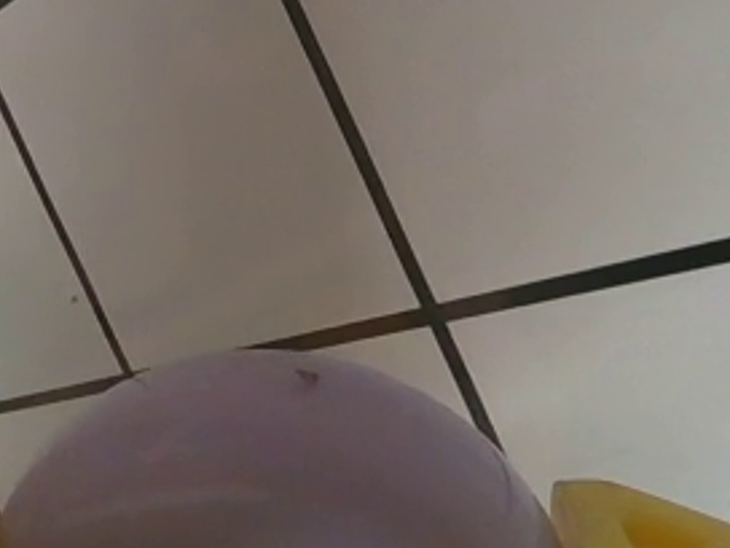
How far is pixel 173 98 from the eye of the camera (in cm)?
22.6

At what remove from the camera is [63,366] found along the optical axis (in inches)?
11.45

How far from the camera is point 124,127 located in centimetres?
23.8

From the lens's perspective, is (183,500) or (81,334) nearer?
(183,500)

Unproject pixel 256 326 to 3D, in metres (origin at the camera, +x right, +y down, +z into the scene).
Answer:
(-0.025, 0.011, 0.241)

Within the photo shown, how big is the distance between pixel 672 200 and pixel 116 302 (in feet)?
0.478

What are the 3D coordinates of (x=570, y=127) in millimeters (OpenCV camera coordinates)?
(34, -24, 178)

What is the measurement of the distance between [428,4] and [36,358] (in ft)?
0.561

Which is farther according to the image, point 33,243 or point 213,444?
point 33,243

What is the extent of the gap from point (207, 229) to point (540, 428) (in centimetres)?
8.3

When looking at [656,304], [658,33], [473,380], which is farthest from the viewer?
[473,380]

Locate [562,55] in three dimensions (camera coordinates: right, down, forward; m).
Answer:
(0.032, -0.036, 0.174)

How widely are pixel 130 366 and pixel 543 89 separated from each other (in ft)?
0.465

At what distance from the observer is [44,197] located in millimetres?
267

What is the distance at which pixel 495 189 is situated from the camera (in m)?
0.191

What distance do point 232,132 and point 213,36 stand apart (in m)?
0.021

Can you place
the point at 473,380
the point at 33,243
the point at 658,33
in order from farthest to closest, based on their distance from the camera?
the point at 33,243
the point at 473,380
the point at 658,33

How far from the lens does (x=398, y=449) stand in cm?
8.8

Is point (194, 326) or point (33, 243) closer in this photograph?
point (194, 326)

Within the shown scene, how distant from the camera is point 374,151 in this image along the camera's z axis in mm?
202

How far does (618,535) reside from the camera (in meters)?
0.083

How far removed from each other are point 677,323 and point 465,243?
39mm

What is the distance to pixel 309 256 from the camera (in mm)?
222
